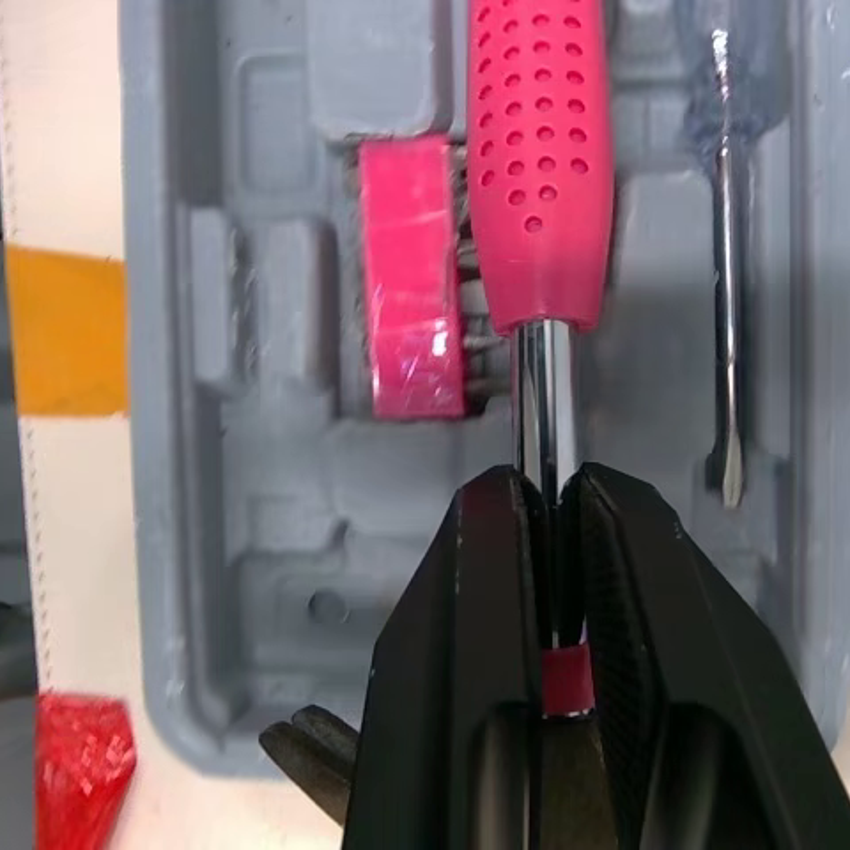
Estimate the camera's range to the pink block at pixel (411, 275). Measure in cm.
11.9

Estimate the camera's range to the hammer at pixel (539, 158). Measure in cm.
9.9

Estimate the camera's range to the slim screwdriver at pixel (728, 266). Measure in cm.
12.0

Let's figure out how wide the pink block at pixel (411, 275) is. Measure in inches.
0.6

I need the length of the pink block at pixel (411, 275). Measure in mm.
47

